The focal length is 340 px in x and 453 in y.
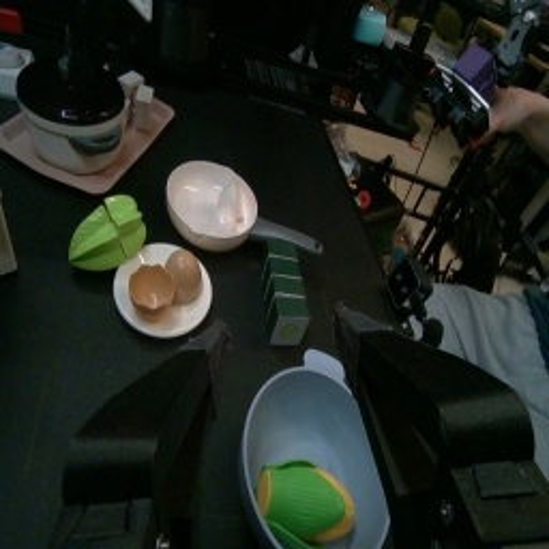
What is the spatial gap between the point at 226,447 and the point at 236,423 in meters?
0.019

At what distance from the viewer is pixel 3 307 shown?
288 millimetres

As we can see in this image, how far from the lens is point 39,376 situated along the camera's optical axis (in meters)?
0.268

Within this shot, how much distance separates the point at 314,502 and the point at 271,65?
0.763 m

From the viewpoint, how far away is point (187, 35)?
0.597 meters

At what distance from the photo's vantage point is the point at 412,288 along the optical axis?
0.421 meters

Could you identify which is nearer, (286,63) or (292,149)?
(292,149)

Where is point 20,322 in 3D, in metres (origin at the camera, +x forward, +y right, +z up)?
(0.286, -0.219, -0.029)

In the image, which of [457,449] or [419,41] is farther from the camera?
[419,41]

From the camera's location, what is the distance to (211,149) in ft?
1.709

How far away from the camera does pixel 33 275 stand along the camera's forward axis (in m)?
0.313

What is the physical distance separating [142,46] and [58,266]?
0.410 metres

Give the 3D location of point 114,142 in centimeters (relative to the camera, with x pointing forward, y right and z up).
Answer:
(38.4, -18.5, 11.7)

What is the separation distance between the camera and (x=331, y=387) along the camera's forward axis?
0.291 meters

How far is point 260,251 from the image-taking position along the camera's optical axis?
1.412 feet

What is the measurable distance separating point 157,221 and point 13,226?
14.0cm

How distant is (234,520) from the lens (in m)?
0.259

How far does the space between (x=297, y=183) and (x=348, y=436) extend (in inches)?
13.28

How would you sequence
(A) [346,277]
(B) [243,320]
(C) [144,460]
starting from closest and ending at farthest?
(C) [144,460], (B) [243,320], (A) [346,277]

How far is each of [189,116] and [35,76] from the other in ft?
0.757

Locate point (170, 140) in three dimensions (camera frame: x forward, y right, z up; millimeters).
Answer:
(500, -157, 154)

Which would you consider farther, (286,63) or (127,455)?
(286,63)

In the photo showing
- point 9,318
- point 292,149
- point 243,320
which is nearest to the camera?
point 9,318
